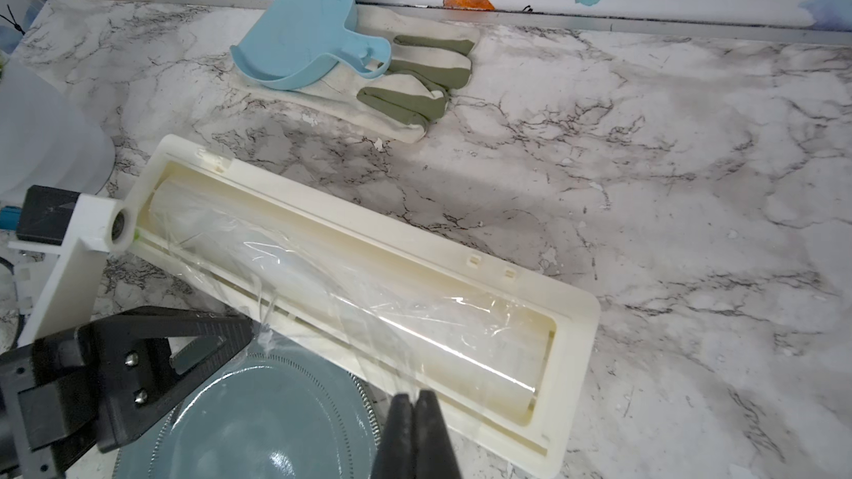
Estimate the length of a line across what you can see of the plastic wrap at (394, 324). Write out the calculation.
Physical span ≈ 27.1 cm
Edge pixels: (147, 225), (539, 383)
Span in pixels = sqrt((539 - 147)^2 + (383 - 225)^2) = 423 px
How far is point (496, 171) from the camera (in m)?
0.305
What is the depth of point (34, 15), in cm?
53.1
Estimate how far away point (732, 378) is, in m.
0.230
